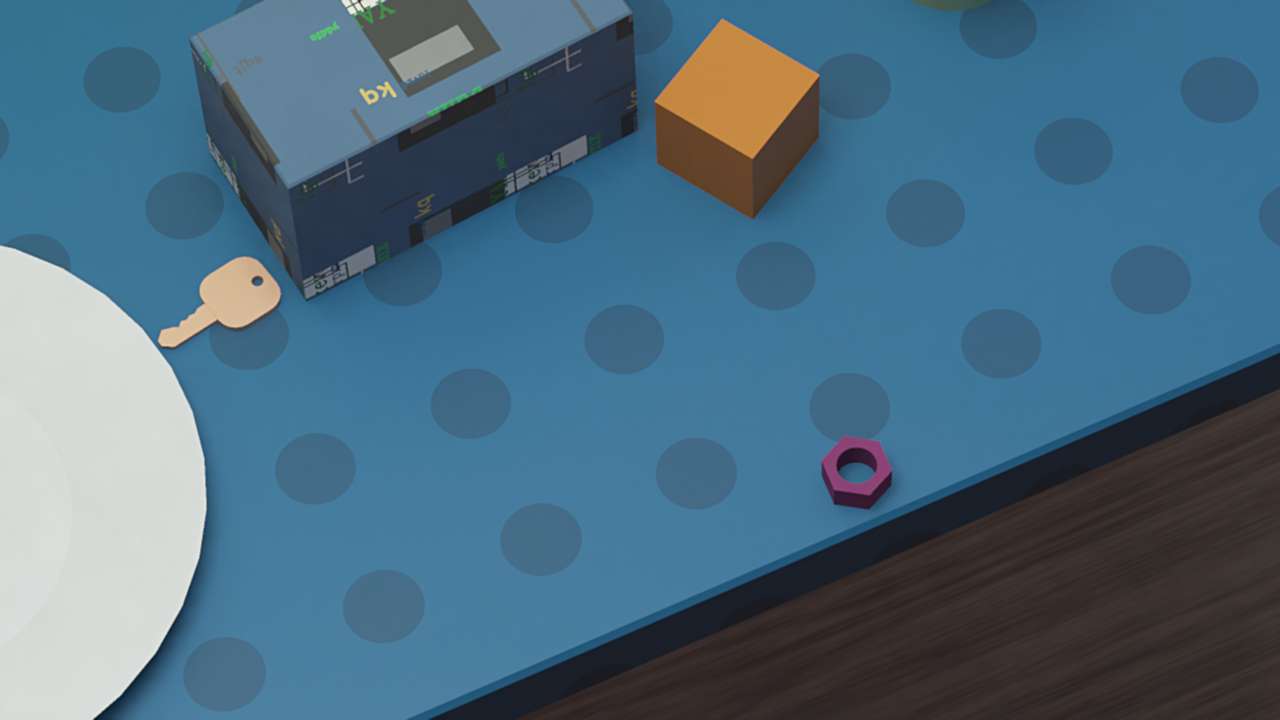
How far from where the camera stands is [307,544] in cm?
160.6

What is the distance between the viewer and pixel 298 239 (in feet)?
5.295

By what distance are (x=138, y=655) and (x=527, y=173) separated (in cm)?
20.9

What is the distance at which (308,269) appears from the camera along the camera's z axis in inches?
64.25

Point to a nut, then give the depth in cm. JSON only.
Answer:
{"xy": [862, 455], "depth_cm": 161.0}

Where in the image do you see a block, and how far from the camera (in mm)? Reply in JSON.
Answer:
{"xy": [737, 119], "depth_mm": 1634}

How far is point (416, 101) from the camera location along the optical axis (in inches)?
62.99

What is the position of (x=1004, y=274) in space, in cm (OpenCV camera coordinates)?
(11.6, -2.7, 164.7)

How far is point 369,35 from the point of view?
1612 mm

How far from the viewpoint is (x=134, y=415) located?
1.616m

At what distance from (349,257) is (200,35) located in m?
0.086

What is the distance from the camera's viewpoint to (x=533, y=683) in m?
1.590

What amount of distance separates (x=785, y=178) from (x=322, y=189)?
16.1cm

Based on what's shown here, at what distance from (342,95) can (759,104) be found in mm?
135

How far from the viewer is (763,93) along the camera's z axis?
163.8cm

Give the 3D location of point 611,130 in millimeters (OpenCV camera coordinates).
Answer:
(-9, -74, 1666)
